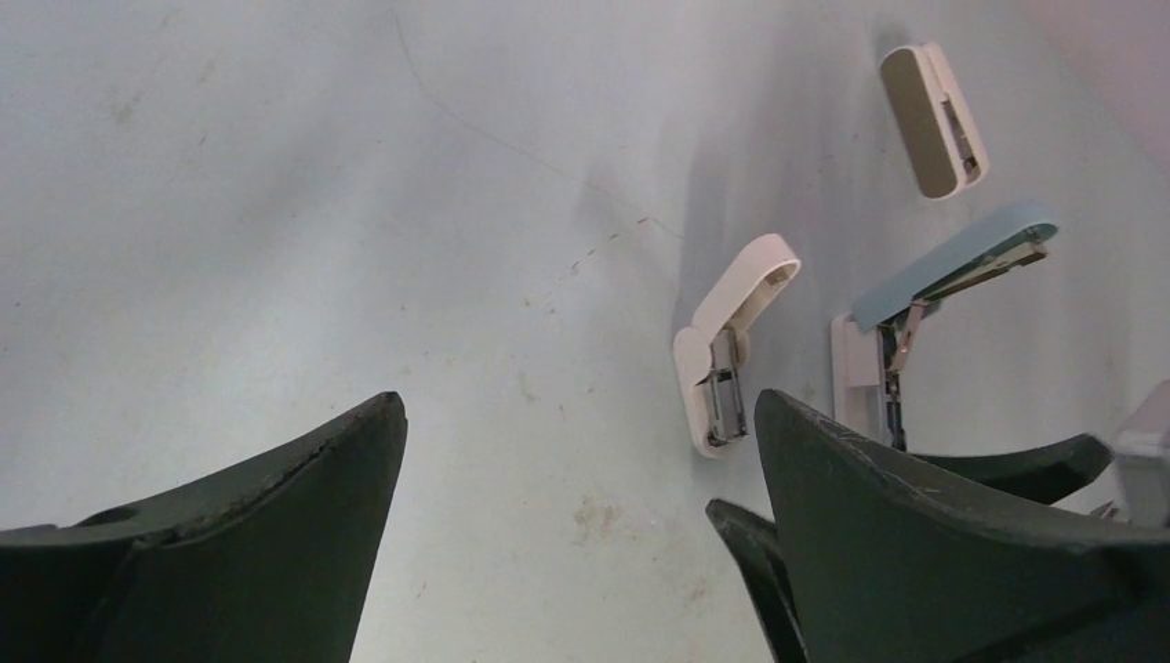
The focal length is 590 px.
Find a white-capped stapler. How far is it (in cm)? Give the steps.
Position in the image: (931, 113)
Opposite edges: (909, 45), (959, 189)
Size in the image = sqrt((959 - 909)**2 + (189 - 45)**2) = 152 px
Actual size ~ 9.9 cm
Distance from the camera = focal length * actual size / size in the image = 590 * 9.9 / 152 = 38.4 cm
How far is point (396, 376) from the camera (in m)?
0.226
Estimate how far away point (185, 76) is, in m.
0.205
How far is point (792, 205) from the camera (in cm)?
34.4
